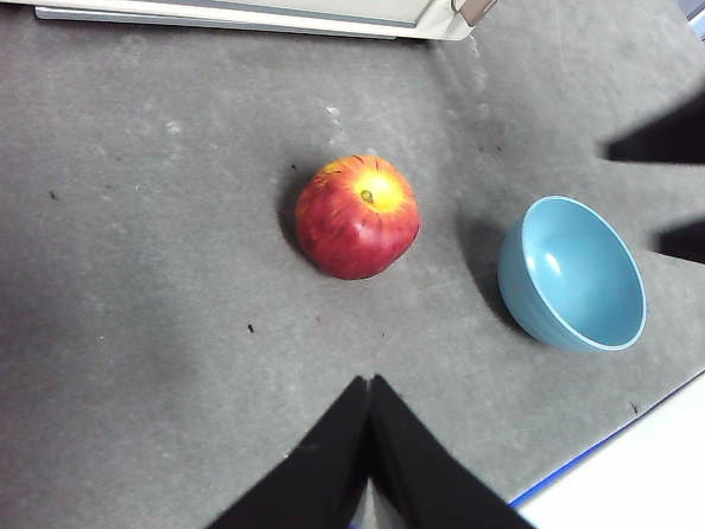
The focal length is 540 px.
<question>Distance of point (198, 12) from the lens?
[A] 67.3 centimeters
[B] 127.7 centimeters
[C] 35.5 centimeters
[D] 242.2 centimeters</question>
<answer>C</answer>
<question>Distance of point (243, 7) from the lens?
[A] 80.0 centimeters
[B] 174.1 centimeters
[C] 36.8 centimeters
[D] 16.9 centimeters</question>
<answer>C</answer>
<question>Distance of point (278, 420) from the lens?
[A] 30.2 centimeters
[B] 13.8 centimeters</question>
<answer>A</answer>
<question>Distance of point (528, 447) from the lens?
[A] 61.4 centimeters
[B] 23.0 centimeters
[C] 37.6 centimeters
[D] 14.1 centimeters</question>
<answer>C</answer>
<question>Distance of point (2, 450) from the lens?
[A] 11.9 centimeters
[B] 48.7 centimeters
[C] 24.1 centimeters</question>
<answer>C</answer>
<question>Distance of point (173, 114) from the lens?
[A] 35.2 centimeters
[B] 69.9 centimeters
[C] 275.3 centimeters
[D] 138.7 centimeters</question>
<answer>A</answer>
